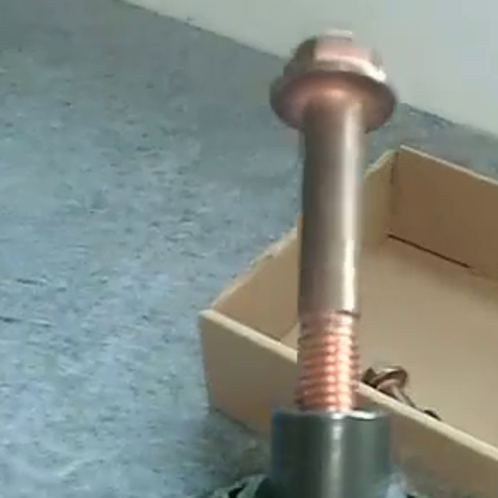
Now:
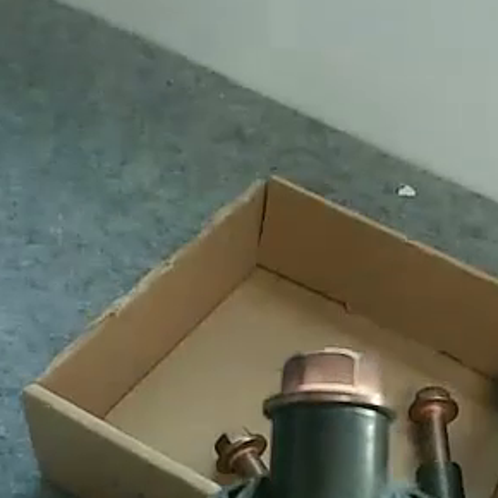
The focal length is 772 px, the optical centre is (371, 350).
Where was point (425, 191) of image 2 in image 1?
out of view
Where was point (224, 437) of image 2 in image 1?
[370, 369]
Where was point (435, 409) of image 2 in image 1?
out of view
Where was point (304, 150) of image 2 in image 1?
[423, 141]
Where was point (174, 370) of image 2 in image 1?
hidden
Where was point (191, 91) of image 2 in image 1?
hidden
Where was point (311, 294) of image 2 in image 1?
[438, 259]
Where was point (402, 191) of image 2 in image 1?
out of view
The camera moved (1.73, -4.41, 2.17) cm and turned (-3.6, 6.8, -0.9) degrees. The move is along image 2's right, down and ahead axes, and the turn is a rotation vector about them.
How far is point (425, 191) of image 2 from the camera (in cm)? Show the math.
In image 1: out of view, so can't triangulate
Estimated depth ~ 45.7 cm
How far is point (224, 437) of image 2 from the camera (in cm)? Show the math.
In image 1: (370, 369)
Lens distortion: small
With the camera's turn undone = (370, 369) rotated by (3.6, -6.8, 0.9) degrees = (278, 320)
Parallax in y = 320 - 437 = -117 px
Pixels from centre = 320 - 350 = -30 px
Depth = (focal length * move down - pixels from centre * move ahead) / parallax = (772 * (-4.41) - (-30) * 2.17) / (-117) = (-3404.52 - (-65.1)) / (-117) = -3339.42 / (-117) = 28.5 cm
